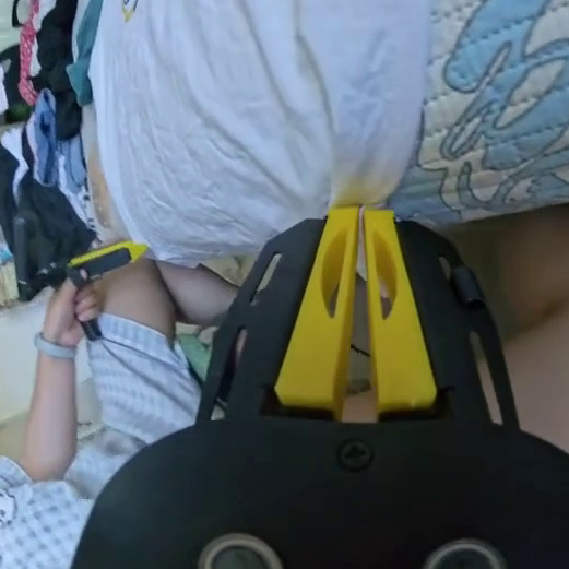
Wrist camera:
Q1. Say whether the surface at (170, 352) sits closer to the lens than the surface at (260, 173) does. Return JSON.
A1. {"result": false}

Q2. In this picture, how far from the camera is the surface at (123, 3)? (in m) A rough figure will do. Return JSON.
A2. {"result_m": 0.25}

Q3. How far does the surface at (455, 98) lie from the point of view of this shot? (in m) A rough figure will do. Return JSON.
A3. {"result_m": 0.09}

